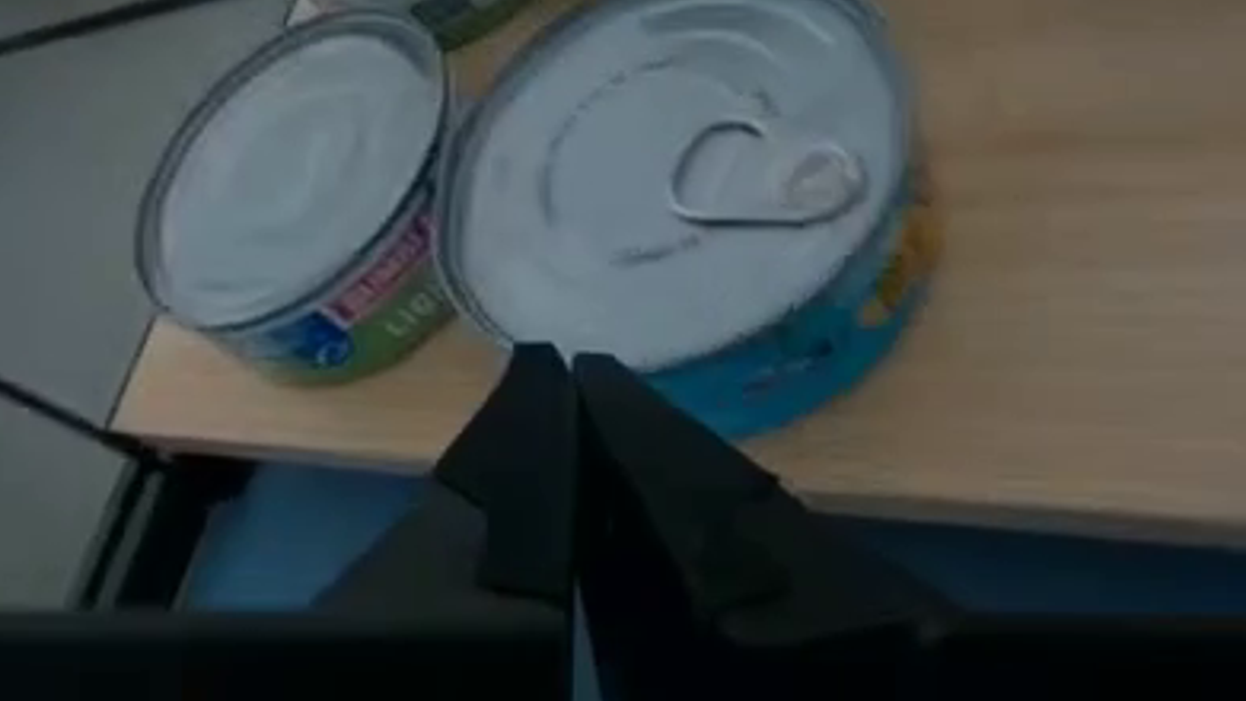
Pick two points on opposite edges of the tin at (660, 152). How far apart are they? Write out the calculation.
Physical size: about 8.8 cm
Edge pixels: (496, 83), (930, 268)
Apparent size = sqrt((930 - 496)^2 + (268 - 83)^2) = 472 px
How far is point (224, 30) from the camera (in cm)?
216.6
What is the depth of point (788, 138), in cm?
17.2
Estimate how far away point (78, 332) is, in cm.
185.2
